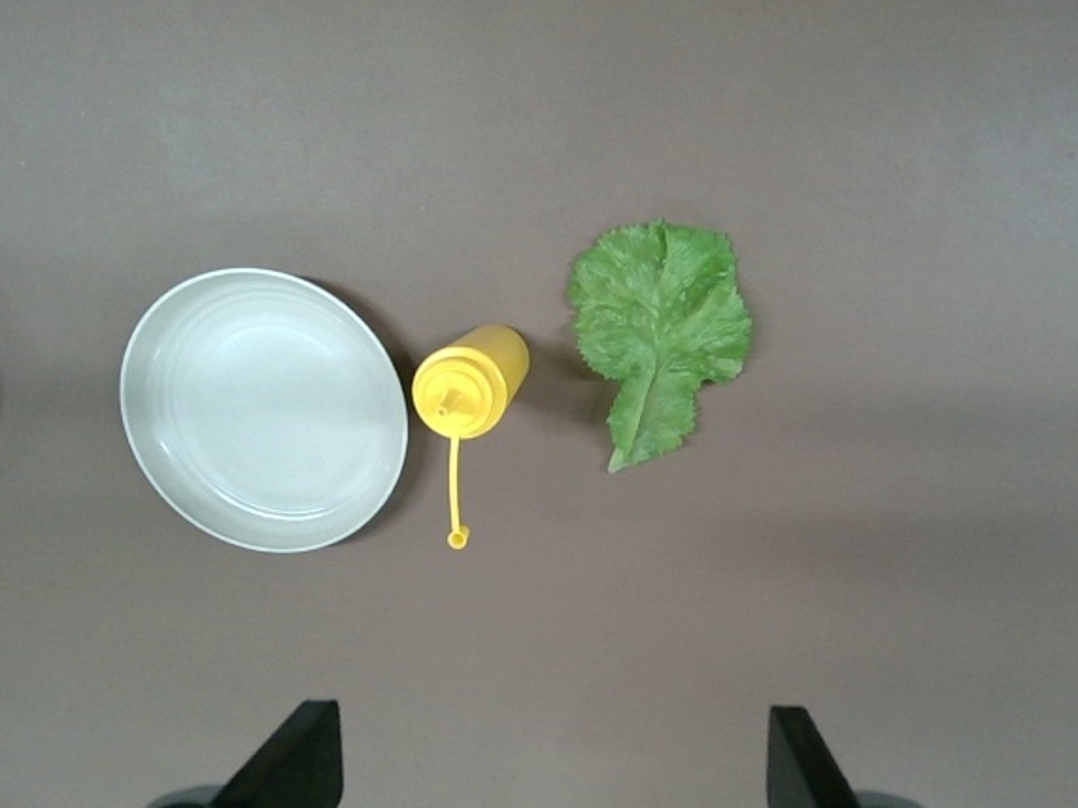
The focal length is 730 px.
If the leaf tows the yellow squeeze bottle near column 463, row 387 behind it, which way is the pair heading in the image, right or left?
[a] right
[b] left
a
In the camera image, is it false that the yellow squeeze bottle near column 463, row 387 isn't on the leaf's right?
[a] yes
[b] no
b
